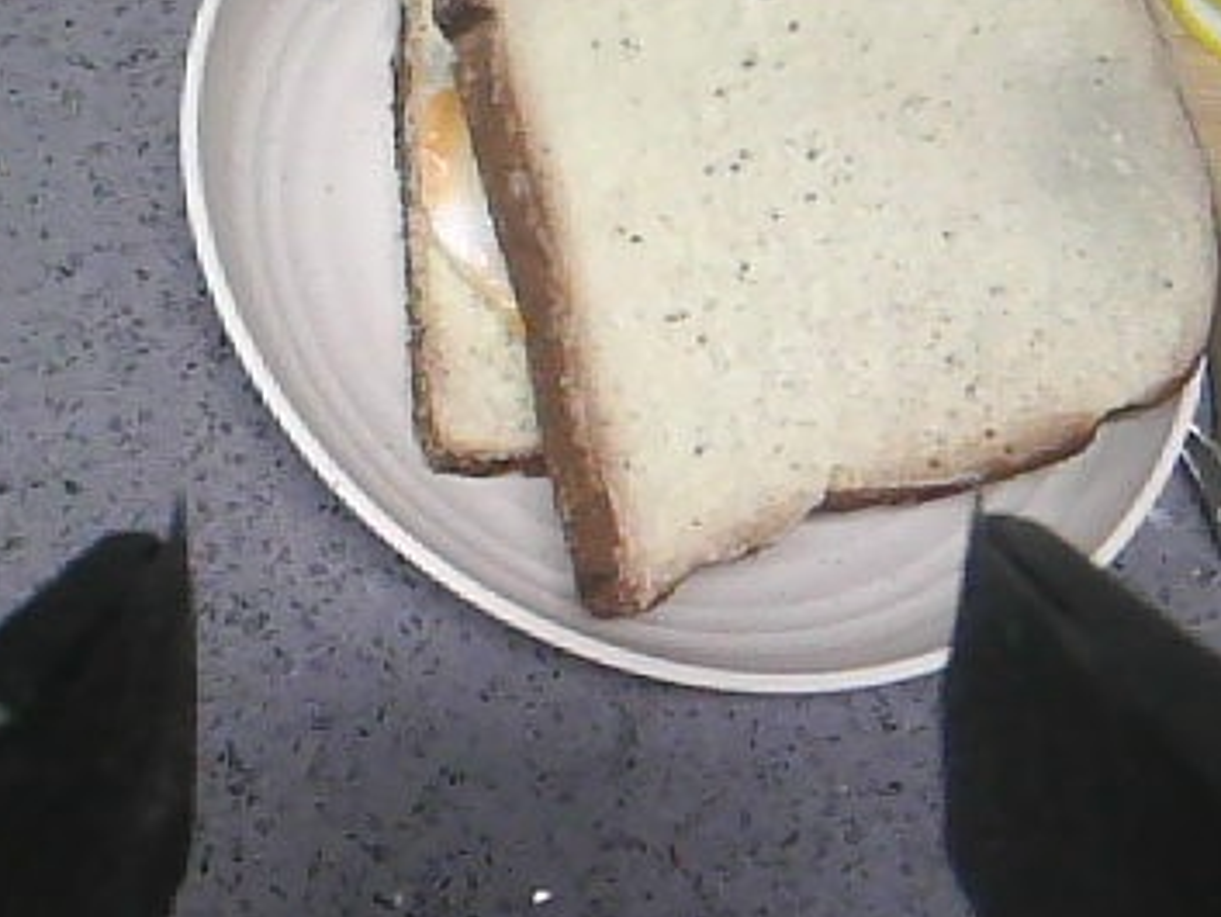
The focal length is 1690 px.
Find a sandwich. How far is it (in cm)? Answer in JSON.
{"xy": [790, 250], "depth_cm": 29.5}
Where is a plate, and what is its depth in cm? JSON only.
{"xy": [306, 109], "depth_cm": 32.7}
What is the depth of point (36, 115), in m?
0.318
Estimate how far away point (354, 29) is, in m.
0.338
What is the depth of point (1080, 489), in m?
0.320
